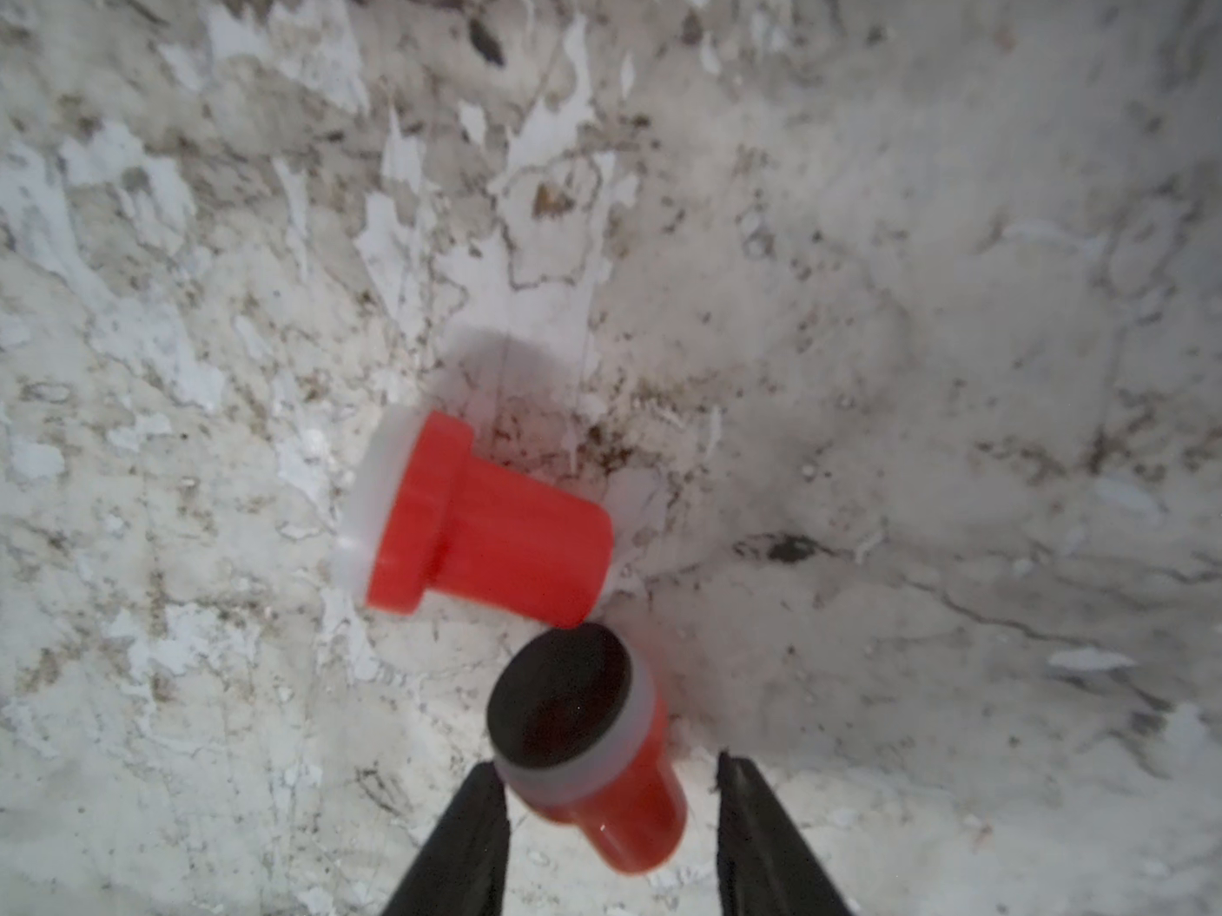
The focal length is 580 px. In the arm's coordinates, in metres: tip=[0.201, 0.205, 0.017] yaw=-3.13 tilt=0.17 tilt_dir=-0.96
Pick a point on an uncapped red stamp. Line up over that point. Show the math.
Uncapped red stamp: at (584, 752)
Spot straight below the gripper: (600, 800)
Offset right in the picture ≈ -0.002 m
Offset up in the picture ≈ 0.017 m
Picture right, in the arm's axes = (cos(yaw), sin(yaw)) = (cos(-3.13), sin(-3.13)) = (-1.000, -0.012)
Picture up, in the arm's axes = (-sin(yaw), cos(yaw)) = (0.012, -1.000)
Move = offset right * picture right + offset up * picture up = -0.002 * (-1.000, -0.012) + 0.017 * (0.012, -1.000) = (0.002, -0.017) m
Target = tip + move = (0.201, 0.205) + (0.002, -0.017) = (0.203, 0.188) m
Length of the move = sqrt(0.002^2 + (-0.017)^2) = 0.017 m
Lined up before moving (within 0.02 m)? 0.017 < 0.02, so yes
